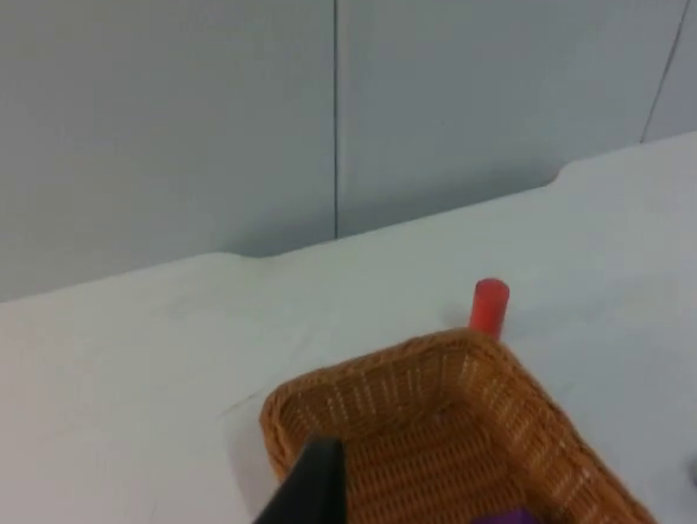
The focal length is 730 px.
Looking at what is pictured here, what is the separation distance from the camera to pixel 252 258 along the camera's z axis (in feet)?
2.472

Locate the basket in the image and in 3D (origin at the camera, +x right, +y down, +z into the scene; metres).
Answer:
(382, 370), at (0.027, 0.084, 0.560)

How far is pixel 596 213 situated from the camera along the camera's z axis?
2.665ft

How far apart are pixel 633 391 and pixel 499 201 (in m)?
0.286

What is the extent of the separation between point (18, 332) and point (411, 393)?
1.191ft

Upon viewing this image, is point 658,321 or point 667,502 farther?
point 658,321

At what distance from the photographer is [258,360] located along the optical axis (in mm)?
641

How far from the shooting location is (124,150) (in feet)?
2.164

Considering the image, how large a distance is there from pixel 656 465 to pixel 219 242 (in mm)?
461

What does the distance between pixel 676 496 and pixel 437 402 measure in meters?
0.189

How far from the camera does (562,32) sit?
29.93 inches

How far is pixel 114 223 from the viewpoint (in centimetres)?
70.3

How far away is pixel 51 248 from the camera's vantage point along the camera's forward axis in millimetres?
696

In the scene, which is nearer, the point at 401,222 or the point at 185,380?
the point at 185,380

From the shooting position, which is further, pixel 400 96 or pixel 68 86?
pixel 400 96

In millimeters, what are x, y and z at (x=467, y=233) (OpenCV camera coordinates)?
(128, -31, 783)

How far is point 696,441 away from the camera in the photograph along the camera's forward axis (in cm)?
57.8

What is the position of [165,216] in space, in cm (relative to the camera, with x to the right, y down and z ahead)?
(-17.9, -4.4, 72.0)
